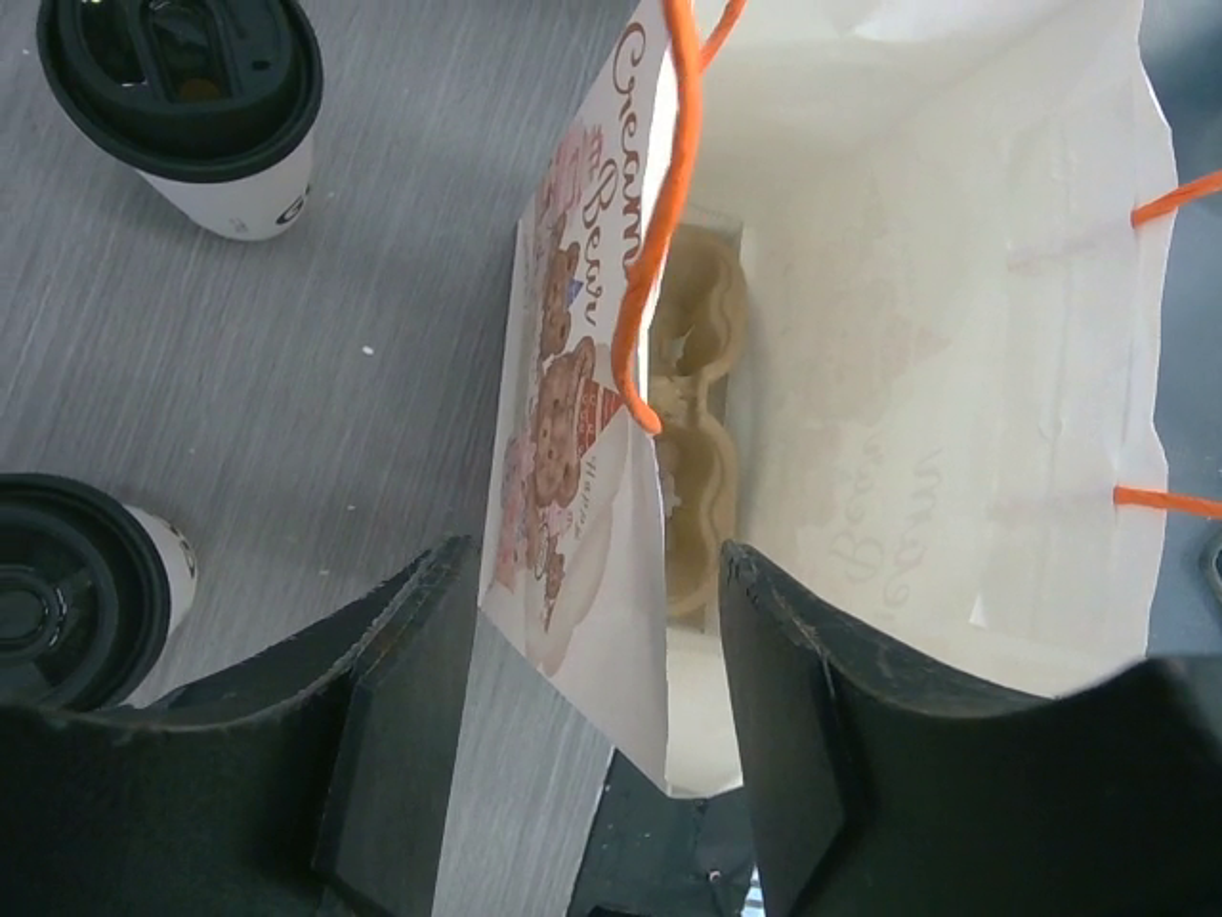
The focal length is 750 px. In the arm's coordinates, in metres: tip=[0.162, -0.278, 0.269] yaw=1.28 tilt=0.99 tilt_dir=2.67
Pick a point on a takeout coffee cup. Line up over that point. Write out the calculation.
Takeout coffee cup: at (197, 90)
Going straight down, the gripper lands at: (473, 538)
Offset right in the image ≈ -0.110 m
Offset up in the image ≈ 0.155 m
Image right, in the arm's axes = (cos(yaw), sin(yaw)) = (cos(1.28), sin(1.28)) = (0.287, 0.958)
Image up, in the arm's axes = (-sin(yaw), cos(yaw)) = (-0.958, 0.287)
Move = offset right × image right + offset up × image up = -0.110 × (0.287, 0.958) + 0.155 × (-0.958, 0.287) = (-0.180, -0.061) m
Target = tip + move = (0.162, -0.278) + (-0.180, -0.061) = (-0.018, -0.339) m
Distance to move = √((-0.180)² + (-0.061)²) = 0.190 m
Already lined up (within 0.02 m)? 0.190 ≥ 0.02, so no
